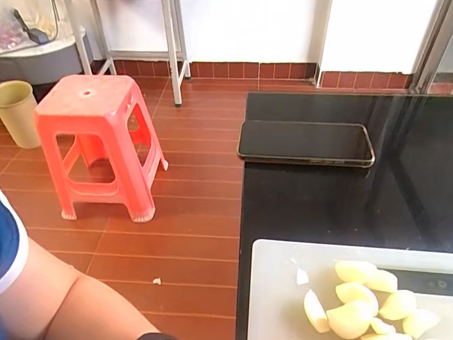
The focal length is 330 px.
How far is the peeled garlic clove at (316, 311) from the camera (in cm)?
25.3
